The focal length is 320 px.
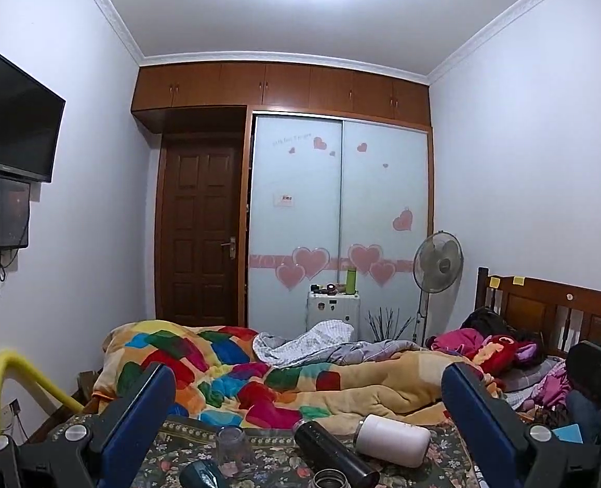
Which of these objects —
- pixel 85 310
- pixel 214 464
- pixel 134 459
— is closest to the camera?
pixel 134 459

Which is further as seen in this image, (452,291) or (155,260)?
(155,260)

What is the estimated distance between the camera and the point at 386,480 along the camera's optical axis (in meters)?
0.429

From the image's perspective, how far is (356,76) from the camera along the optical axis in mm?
2397

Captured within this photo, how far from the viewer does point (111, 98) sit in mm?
1822

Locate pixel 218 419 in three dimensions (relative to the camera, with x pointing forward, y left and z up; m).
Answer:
(0.737, 0.221, -0.459)

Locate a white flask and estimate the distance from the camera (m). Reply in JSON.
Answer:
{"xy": [392, 439], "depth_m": 0.468}

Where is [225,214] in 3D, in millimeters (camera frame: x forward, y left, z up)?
(2898, 689, 282)

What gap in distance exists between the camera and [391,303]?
7.989ft

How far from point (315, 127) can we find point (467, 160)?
1166 mm

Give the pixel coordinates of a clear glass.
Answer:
[232, 444]

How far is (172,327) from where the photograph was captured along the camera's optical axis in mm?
1138

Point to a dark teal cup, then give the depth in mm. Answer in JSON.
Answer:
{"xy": [206, 482], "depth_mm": 363}

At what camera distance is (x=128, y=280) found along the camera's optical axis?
2396mm

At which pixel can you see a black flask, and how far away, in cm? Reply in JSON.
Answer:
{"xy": [335, 458], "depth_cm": 44.0}

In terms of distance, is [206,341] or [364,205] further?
[364,205]

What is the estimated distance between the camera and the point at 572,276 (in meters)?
1.023

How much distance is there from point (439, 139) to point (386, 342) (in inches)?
76.43

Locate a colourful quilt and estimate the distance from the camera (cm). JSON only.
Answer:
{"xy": [256, 370], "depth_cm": 102.4}

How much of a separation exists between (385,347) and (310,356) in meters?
0.275

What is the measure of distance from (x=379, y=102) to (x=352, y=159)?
1.893ft

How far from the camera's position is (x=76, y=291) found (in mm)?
1548
